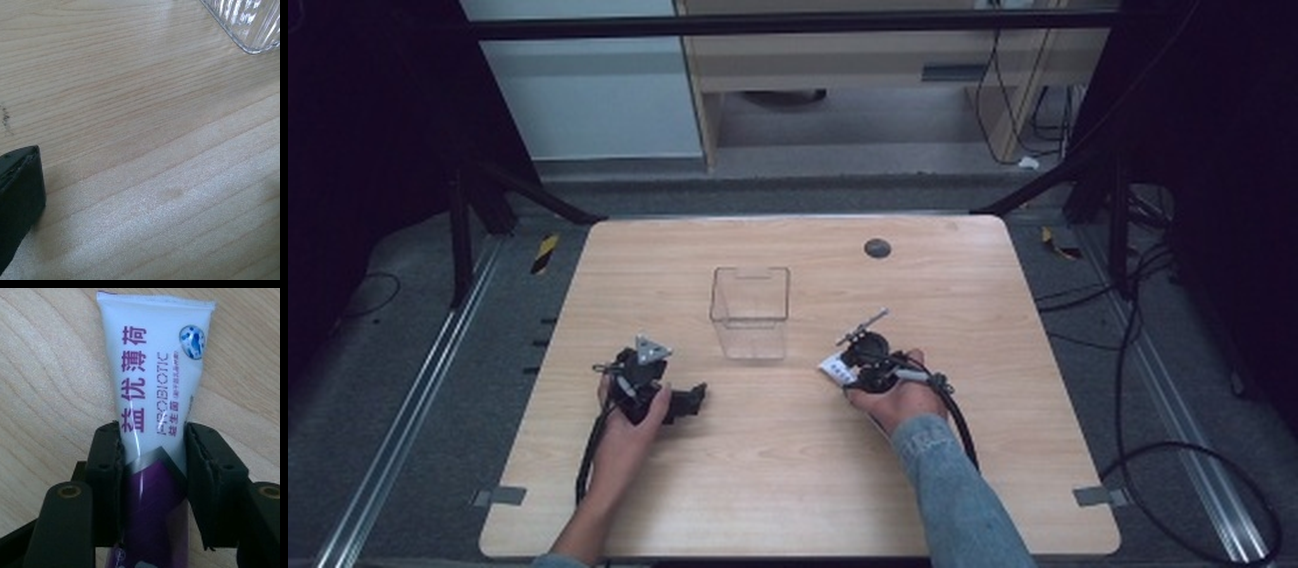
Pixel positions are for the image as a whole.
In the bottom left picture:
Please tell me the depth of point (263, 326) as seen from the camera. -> 123 millimetres
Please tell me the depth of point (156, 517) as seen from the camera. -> 80 millimetres
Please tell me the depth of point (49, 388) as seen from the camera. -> 116 millimetres
